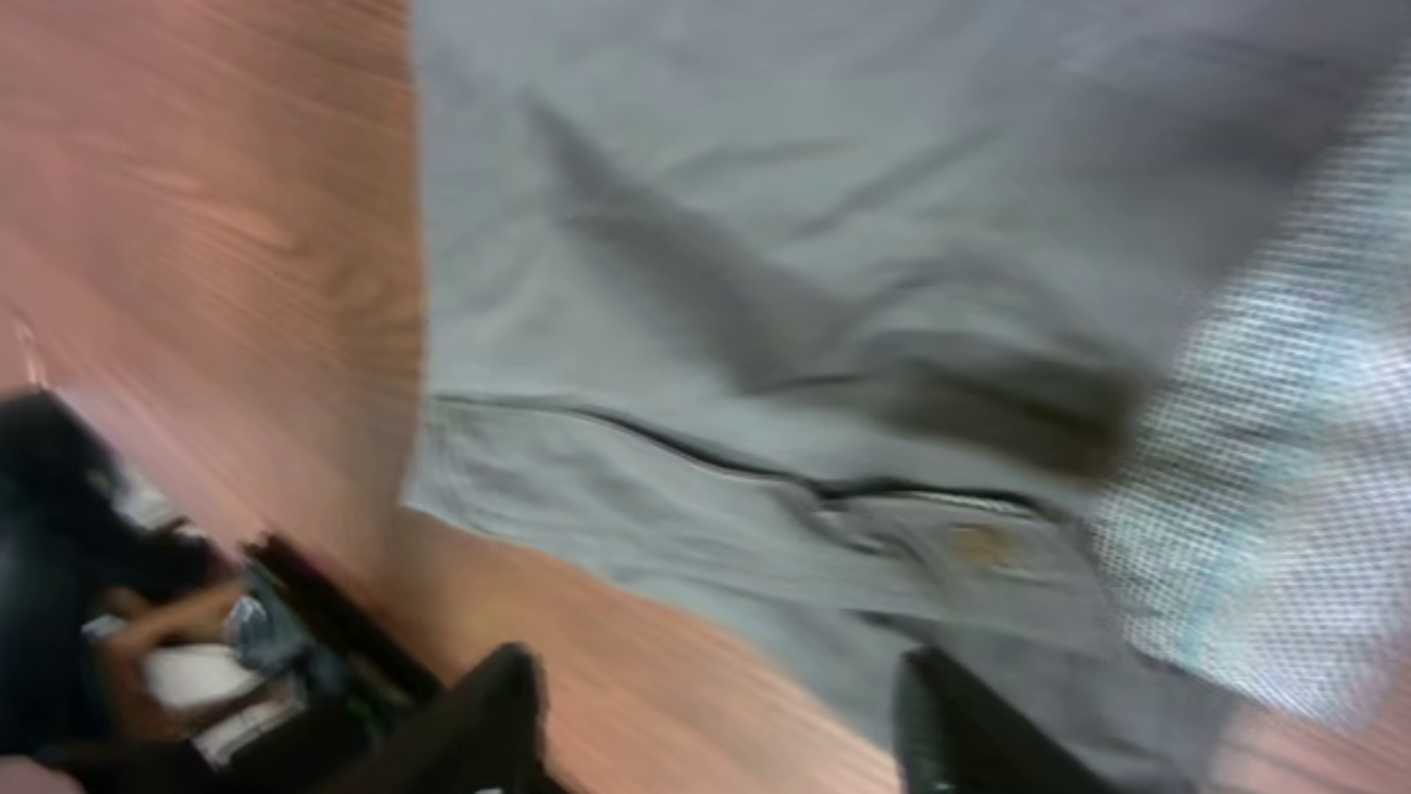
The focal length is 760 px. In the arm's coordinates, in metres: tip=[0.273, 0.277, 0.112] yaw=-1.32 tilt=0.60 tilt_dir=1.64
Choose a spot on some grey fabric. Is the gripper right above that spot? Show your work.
Grey fabric: at (1290, 506)
Going straight down, the gripper lands at: (990, 415)
Gap right in the picture ≈ 0.063 m
Gap up in the picture ≈ -0.007 m
Picture right, in the arm's axes = (cos(yaw), sin(yaw)) = (cos(-1.32), sin(-1.32)) = (0.248, -0.969)
Picture up, in the arm's axes = (-sin(yaw), cos(yaw)) = (0.969, 0.248)
Move = gap right * picture right + gap up * picture up = 0.063 * (0.248, -0.969) + (-0.007) * (0.969, 0.248) = (0.009, -0.063) m
Goal = tip + move = (0.273, 0.277) + (0.009, -0.063) = (0.282, 0.214) m
Length of the move = sqrt(0.009^2 + (-0.063)^2) = 0.064 m
Lined up (within 0.02 m)? 0.064 >= 0.02, so no
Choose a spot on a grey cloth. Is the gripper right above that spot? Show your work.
Grey cloth: at (846, 221)
Going straight down, the gripper lands at: (990, 415)
Gap right in the picture ≈ -0.042 m
Gap up in the picture ≈ 0.045 m
Picture right, in the arm's axes = (cos(yaw), sin(yaw)) = (cos(-1.32), sin(-1.32)) = (0.248, -0.969)
Picture up, in the arm's axes = (-sin(yaw), cos(yaw)) = (0.969, 0.248)
Move = gap right * picture right + gap up * picture up = -0.042 * (0.248, -0.969) + 0.045 * (0.969, 0.248) = (0.033, 0.052) m
Goal = tip + move = (0.273, 0.277) + (0.033, 0.052) = (0.306, 0.329) m
Length of the move = sqrt(0.033^2 + 0.052^2) = 0.062 m
Lined up (within 0.02 m)? 0.062 >= 0.02, so no
